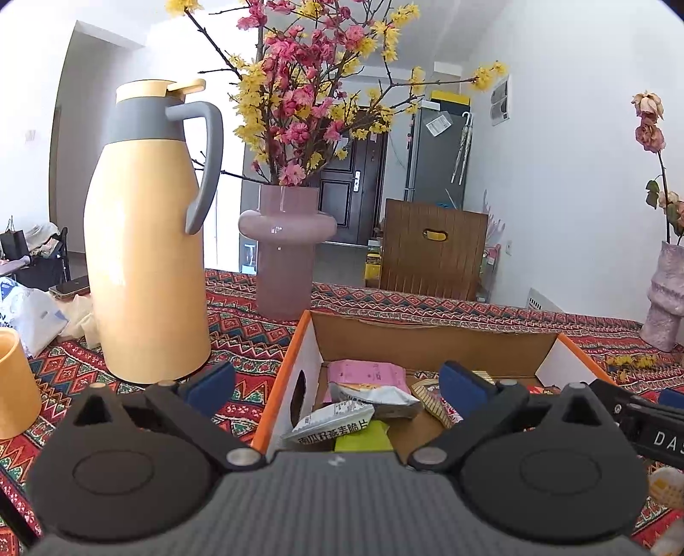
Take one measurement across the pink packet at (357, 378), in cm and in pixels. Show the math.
True span ≈ 8.6 cm
Endpoints: (328, 380), (406, 375)
Apparent span = √((406 - 328)² + (380 - 375)²) = 78 px
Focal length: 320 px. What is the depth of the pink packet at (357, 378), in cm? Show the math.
Distance = focal length × true span / apparent span = 320 × 8.6 / 78 = 35.3 cm
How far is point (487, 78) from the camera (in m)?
0.288
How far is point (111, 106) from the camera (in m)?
2.384
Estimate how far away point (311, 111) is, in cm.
33.3
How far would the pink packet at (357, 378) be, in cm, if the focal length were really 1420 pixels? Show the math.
Distance = focal length × true span / apparent span = 1420 × 8.6 / 78 = 156.6 cm
